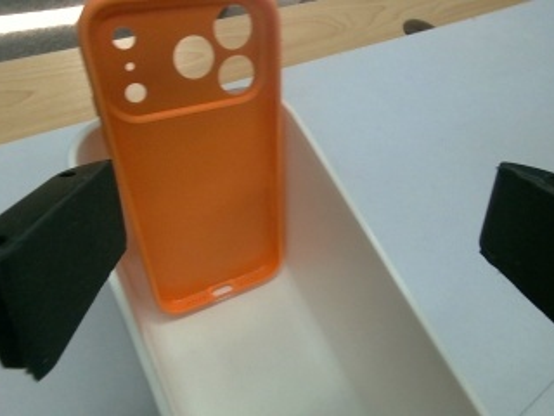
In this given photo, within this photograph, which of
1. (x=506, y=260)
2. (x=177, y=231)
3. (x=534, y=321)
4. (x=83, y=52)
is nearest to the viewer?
(x=506, y=260)

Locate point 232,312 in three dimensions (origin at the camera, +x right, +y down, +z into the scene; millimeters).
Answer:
(-25, 60, 215)

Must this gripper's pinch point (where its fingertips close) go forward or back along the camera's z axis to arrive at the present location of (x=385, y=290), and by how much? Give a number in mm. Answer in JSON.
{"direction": "forward", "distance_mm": 42}

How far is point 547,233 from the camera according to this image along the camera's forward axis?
74 mm

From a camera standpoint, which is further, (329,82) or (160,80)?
(329,82)

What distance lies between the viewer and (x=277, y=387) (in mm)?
201

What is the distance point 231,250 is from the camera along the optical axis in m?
0.207

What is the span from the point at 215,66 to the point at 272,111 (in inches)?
1.25

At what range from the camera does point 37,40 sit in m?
1.061

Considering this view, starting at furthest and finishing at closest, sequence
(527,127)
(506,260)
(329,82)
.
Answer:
(527,127) > (329,82) > (506,260)

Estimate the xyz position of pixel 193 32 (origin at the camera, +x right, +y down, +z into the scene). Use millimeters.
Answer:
(-32, -67, 143)

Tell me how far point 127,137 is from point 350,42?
31.5 cm

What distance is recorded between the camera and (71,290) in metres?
0.072

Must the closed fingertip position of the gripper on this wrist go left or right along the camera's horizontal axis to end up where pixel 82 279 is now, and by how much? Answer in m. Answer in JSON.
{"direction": "left", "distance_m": 0.044}

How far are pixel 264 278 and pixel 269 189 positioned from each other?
59 mm

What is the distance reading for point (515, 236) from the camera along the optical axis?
0.082 metres

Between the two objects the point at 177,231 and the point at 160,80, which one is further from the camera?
the point at 177,231

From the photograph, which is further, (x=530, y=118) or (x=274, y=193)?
(x=530, y=118)

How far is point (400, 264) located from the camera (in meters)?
0.255

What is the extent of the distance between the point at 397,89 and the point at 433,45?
9.0cm

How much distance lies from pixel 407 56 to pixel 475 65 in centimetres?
7.8

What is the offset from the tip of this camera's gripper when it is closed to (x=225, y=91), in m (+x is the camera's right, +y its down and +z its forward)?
(-0.027, -0.046, 0.055)

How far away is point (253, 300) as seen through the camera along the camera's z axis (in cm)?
22.1

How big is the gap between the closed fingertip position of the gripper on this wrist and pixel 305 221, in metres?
0.083

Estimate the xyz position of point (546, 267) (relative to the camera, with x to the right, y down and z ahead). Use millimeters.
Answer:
(55, 12, 75)

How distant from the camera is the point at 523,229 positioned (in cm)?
8.0

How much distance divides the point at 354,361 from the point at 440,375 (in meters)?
0.063
